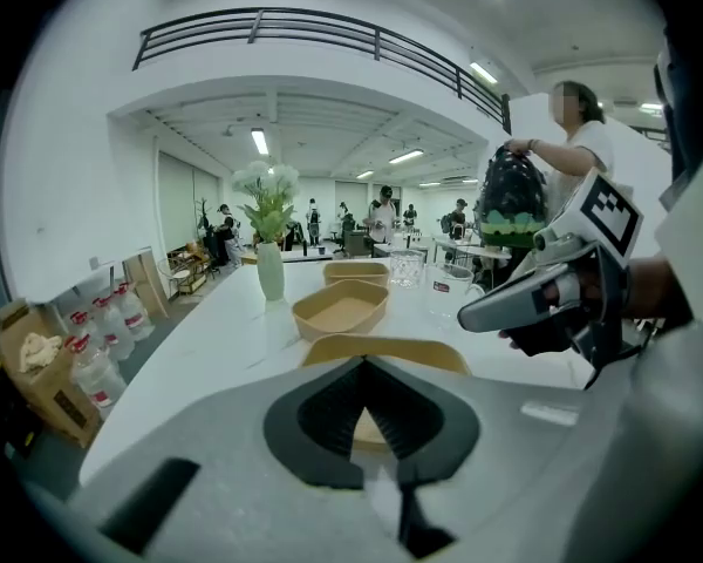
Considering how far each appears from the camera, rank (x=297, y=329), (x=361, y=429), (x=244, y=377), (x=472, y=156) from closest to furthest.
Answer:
1. (x=361, y=429)
2. (x=244, y=377)
3. (x=297, y=329)
4. (x=472, y=156)

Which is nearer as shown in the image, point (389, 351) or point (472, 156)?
point (389, 351)

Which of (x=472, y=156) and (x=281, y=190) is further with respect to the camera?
(x=472, y=156)

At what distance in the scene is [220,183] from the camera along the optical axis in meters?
4.287

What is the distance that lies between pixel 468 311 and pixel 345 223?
4662mm

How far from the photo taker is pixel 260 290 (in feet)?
1.415

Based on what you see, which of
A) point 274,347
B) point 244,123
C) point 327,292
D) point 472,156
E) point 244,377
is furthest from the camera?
point 472,156

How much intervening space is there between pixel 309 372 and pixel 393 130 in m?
3.610

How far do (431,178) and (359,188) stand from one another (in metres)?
2.205

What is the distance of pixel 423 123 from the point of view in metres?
2.315

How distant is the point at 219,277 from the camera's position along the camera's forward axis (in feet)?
10.770

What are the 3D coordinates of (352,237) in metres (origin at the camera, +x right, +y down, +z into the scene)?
(0.012, -1.099, 4.334)

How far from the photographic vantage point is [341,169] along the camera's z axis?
4.688 m

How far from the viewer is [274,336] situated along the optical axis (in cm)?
27.6

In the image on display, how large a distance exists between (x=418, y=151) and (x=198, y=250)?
4.975m

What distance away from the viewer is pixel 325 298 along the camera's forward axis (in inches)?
13.39

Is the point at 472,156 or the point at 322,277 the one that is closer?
the point at 322,277

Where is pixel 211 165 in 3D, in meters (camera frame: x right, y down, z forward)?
(-3.779, -3.000, 3.489)

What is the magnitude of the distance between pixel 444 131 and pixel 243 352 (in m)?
4.182

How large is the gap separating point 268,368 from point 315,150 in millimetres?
5059

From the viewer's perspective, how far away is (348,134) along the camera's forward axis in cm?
297.0

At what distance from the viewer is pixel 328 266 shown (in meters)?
0.488

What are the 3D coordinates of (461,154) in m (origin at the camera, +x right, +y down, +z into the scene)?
(2.483, -2.881, 3.050)
